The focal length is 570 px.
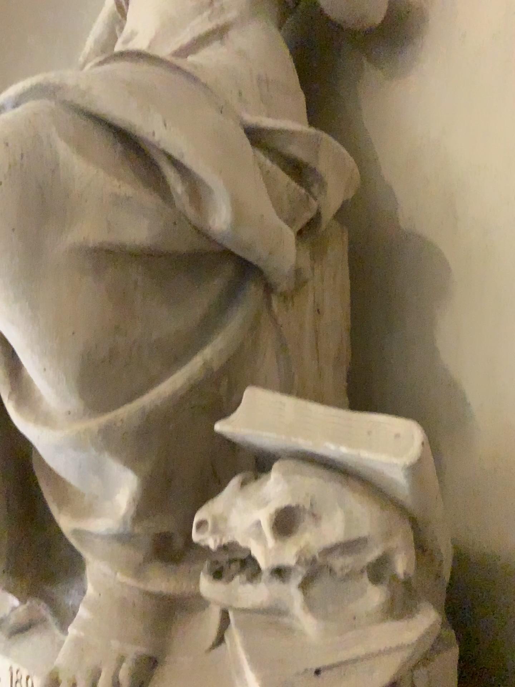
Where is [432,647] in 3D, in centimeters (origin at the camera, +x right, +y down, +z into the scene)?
(35, 62, 118)

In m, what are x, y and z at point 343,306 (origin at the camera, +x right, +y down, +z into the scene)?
(0.25, -0.10, 1.66)

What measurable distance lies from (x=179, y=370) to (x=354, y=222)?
1.08 m

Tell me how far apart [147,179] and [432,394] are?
3.33 feet

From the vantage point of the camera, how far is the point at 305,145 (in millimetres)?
1359

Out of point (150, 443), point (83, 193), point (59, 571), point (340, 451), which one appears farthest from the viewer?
point (59, 571)

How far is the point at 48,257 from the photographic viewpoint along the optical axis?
3.39ft

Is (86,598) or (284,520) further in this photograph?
(86,598)

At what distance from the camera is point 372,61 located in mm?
1994

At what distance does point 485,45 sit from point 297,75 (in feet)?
2.85

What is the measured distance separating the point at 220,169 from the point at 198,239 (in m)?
0.15

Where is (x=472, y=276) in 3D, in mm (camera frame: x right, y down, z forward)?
(581, -177, 1564)

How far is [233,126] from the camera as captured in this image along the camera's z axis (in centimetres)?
129

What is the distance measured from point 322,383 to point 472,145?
781 mm

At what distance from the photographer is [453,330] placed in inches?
63.6

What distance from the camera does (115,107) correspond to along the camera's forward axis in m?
1.07

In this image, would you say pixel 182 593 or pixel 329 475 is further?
pixel 182 593

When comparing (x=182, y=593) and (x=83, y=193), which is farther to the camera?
(x=182, y=593)

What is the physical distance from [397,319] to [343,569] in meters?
0.99

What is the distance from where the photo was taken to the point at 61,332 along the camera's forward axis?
1055 millimetres

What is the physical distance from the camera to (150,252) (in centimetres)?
117

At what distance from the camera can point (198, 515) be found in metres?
1.12

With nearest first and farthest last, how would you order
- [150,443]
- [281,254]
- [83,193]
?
[83,193], [150,443], [281,254]
